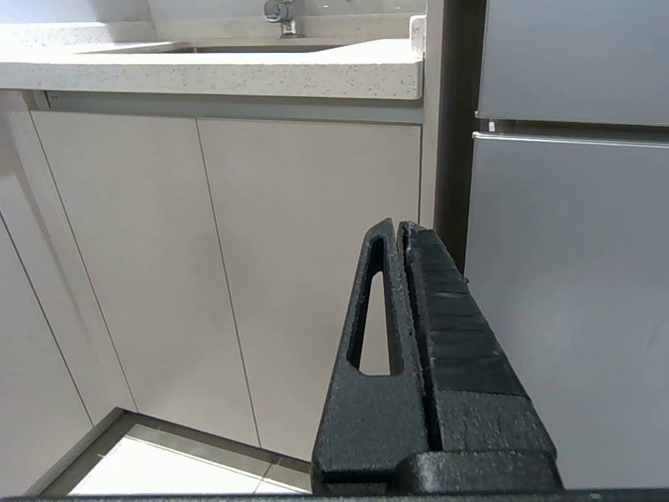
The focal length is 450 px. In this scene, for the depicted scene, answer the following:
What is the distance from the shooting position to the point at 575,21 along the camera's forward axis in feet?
1.176

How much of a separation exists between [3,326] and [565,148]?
90.9 cm

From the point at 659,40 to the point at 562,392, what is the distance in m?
0.376

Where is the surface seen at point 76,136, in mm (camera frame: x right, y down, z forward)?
(-412, -183, 738)

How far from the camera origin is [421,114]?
515mm

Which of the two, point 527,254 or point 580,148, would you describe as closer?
point 580,148

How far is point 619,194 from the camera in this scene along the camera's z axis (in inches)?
15.55

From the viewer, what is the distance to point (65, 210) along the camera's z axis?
32.58 inches

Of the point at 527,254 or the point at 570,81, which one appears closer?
the point at 570,81

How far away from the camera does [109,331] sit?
92.6cm

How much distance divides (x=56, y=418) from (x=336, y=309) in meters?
0.656

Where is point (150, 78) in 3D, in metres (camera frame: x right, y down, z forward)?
(-0.245, -0.230, 0.611)

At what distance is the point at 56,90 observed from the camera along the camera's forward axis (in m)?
0.714

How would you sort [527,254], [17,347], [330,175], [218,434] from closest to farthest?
[527,254] < [330,175] < [17,347] < [218,434]

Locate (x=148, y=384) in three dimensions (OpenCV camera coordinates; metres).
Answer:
(-0.394, 0.283, 0.968)

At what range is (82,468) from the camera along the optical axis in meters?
1.026

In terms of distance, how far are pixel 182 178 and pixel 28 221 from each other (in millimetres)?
344

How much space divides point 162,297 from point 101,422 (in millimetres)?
432

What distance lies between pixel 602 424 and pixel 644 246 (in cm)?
23.3

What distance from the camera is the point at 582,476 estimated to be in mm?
546

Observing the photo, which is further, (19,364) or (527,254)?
(19,364)

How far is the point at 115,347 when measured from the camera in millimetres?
944

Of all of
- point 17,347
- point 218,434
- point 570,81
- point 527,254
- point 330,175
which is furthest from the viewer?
point 218,434
